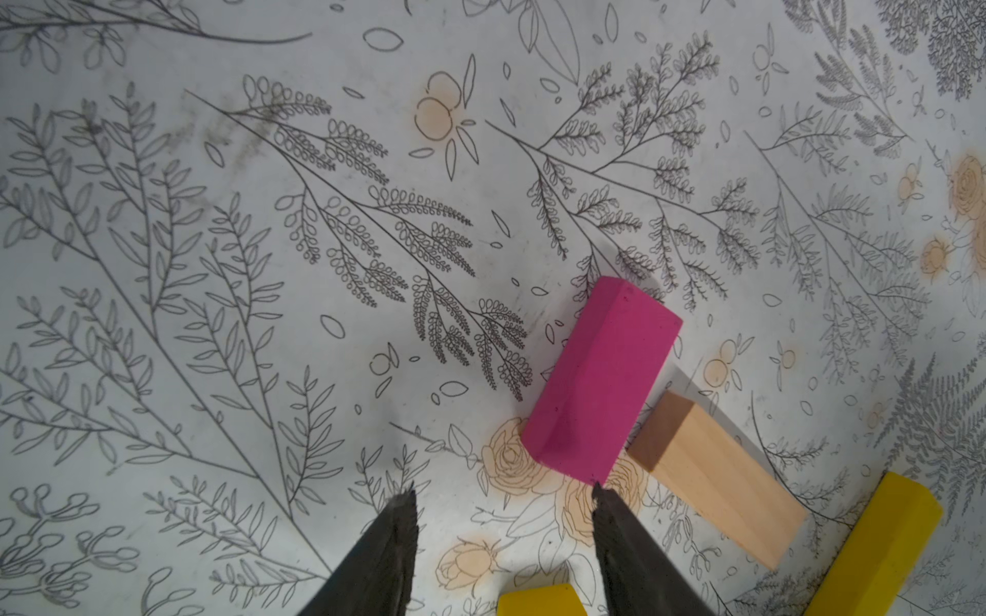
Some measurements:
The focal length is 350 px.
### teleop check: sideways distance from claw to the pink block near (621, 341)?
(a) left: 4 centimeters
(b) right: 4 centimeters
b

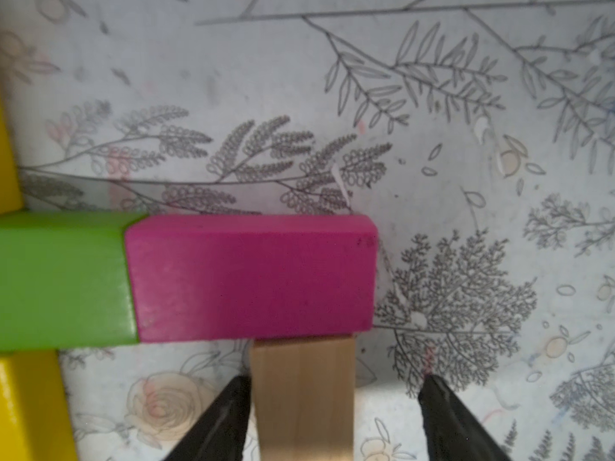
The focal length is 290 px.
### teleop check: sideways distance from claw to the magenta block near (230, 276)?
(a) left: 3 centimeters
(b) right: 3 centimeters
a

